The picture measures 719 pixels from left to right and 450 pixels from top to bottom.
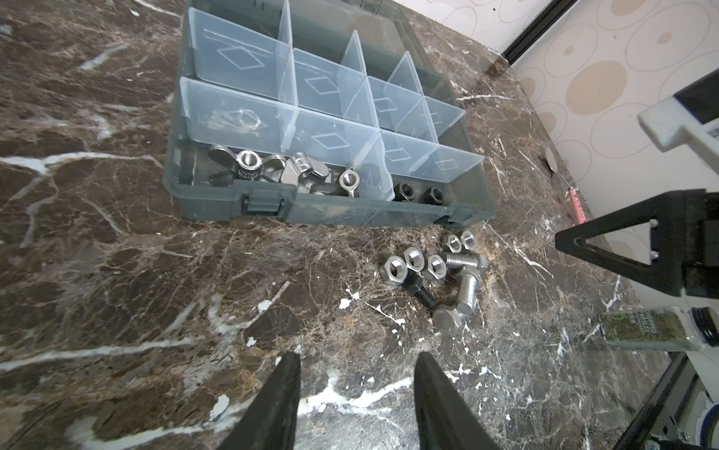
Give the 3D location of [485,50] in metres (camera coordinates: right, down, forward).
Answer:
(0.312, -0.392, 0.611)

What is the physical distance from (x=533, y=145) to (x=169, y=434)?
66.3cm

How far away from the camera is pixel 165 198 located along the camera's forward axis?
179 mm

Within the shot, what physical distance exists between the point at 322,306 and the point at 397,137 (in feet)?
0.504

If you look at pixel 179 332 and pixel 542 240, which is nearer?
pixel 179 332

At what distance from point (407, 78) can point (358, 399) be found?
31.0 cm

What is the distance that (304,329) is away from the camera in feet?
0.621

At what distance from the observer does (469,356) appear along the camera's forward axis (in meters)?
0.251

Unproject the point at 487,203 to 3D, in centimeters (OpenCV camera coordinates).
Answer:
(14.8, -2.2, 28.8)

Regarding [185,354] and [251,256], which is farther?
[251,256]

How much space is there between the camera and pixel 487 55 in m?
0.605

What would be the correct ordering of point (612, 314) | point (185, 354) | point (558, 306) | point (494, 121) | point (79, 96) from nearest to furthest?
1. point (185, 354)
2. point (79, 96)
3. point (558, 306)
4. point (612, 314)
5. point (494, 121)

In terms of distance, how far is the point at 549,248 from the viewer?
15.69 inches

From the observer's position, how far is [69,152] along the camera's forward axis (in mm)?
164

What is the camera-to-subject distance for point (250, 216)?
20.2 centimetres

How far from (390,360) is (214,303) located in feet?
0.467

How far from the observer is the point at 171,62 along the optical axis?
22.1cm

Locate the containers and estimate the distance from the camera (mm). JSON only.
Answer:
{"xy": [233, 120], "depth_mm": 185}
